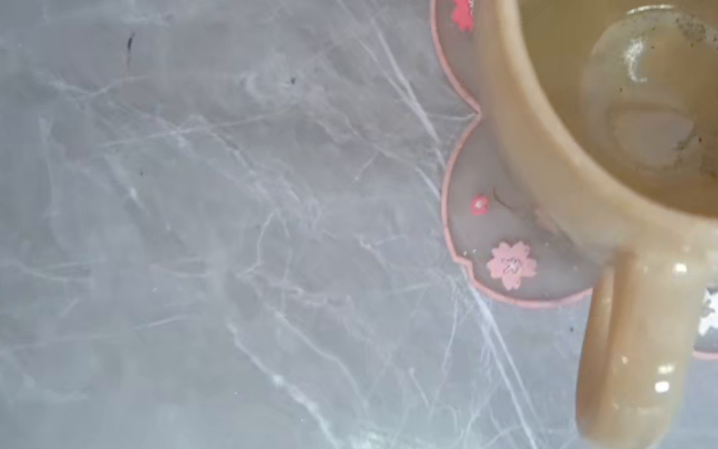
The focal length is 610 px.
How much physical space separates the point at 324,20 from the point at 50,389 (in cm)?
15.1

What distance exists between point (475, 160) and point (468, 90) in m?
0.022

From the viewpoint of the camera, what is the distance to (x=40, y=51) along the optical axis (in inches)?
9.98

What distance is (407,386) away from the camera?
0.665ft

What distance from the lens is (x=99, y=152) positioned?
244mm

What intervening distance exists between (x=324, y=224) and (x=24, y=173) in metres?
0.107

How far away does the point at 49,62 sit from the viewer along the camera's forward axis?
252 millimetres

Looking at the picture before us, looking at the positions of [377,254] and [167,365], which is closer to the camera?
[377,254]

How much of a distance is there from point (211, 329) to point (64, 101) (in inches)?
3.52

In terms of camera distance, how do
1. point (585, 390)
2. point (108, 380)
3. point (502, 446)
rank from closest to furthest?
point (585, 390) < point (502, 446) < point (108, 380)

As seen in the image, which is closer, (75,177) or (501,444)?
(501,444)

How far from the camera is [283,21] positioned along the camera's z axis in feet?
0.736

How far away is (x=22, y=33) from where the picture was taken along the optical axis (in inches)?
10.08

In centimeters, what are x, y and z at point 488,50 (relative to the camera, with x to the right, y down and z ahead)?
(2.5, -3.1, 11.5)

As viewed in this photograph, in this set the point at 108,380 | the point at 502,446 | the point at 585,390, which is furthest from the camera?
the point at 108,380

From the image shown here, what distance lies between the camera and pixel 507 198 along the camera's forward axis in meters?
0.194

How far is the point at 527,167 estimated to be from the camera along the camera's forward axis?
0.118 m

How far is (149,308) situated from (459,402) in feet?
0.360

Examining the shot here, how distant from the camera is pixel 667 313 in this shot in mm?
105

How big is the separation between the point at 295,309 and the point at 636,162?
121 millimetres

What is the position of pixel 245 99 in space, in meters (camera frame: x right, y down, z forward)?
(-0.034, -0.039, 0.227)

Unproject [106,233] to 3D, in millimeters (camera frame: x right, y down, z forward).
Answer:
(-80, 4, 241)
